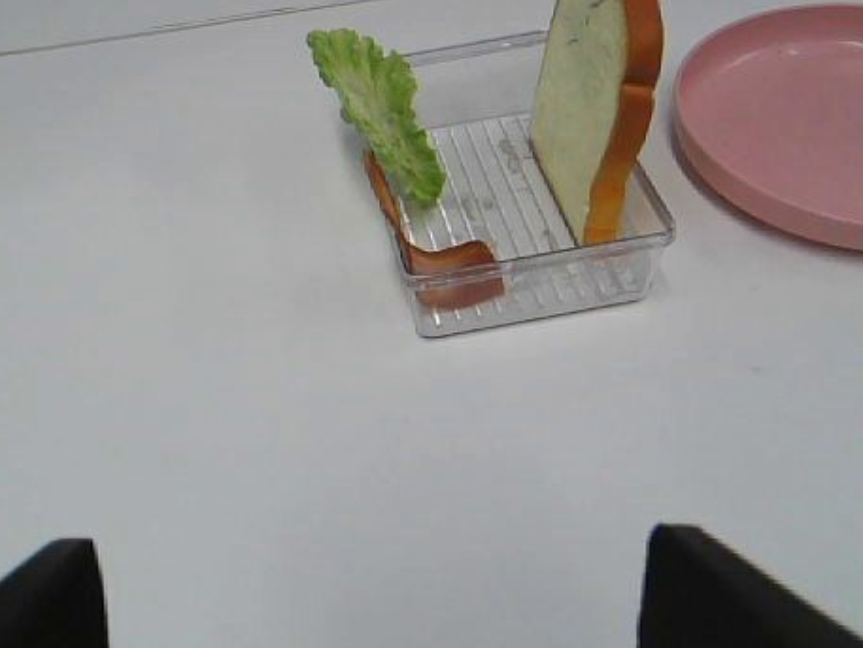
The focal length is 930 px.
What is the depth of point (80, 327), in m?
0.50
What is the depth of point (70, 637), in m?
0.11
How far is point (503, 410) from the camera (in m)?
0.44
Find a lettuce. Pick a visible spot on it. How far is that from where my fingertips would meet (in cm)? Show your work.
Where the fingertips would meet: at (366, 596), depth ~ 12.1 cm
Lettuce: at (380, 114), depth ~ 53.1 cm
Forward = object depth - fingertip depth = 53.1 - 12.1 = 41.0 cm
Right of the fingertips ~ 0.8 cm
Down from the fingertips ~ -16.7 cm
Straight-line distance = sqrt(forward**2 + right**2 + down**2) = sqrt(41.0**2 + 0.8**2 + (-16.7)**2) = 44.3 cm
